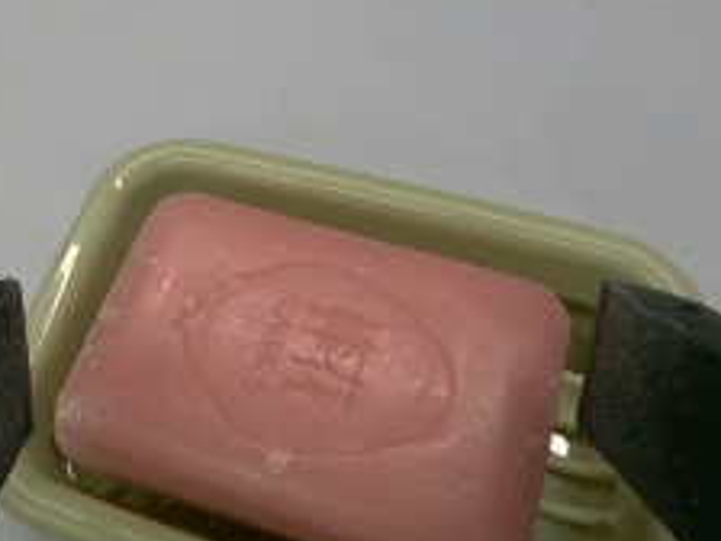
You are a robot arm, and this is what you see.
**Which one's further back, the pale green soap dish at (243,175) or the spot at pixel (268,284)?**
the pale green soap dish at (243,175)

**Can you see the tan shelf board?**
no

